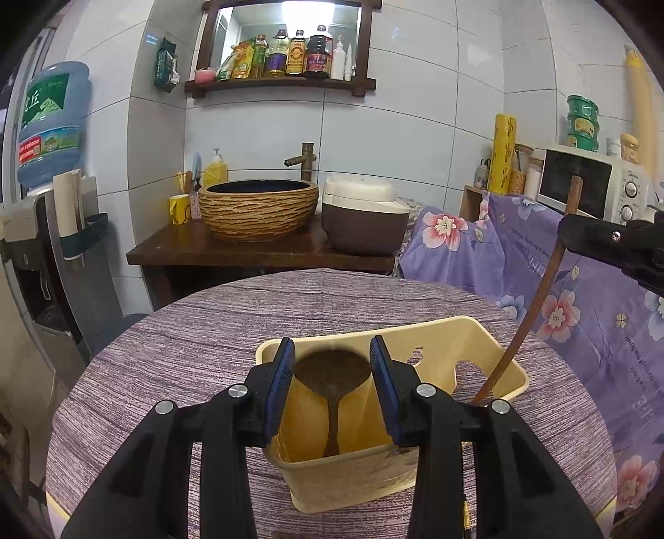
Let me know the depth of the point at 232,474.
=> 4.3 cm
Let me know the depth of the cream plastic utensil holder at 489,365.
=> 13.9 cm
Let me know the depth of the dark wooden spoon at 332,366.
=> 13.3 cm
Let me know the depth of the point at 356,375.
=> 13.6 cm
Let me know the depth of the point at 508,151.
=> 76.2 cm
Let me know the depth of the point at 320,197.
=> 100.3 cm
